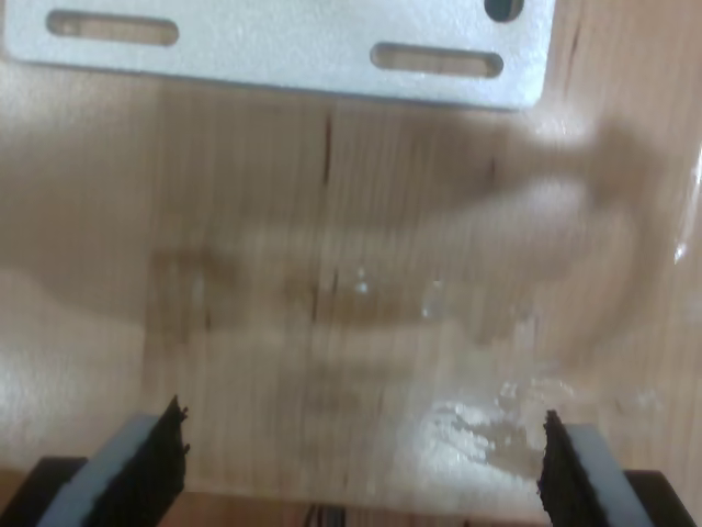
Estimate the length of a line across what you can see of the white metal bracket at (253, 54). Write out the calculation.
Physical span ~ 12.6 cm
Opposite edges: (10, 54), (546, 54)
Span in pixels = 546 - 10 = 536 px
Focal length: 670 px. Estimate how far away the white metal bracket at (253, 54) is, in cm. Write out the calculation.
Depth = focal length * physical span / span in pixels = 670 * 12.6 / 536 = 15.8 cm
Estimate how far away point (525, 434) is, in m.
0.178
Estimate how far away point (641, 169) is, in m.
0.167
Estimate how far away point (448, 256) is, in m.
0.171
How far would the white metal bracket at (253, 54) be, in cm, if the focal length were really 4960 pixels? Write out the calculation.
Depth = focal length * physical span / span in pixels = 4960 * 12.6 / 536 = 116.6 cm
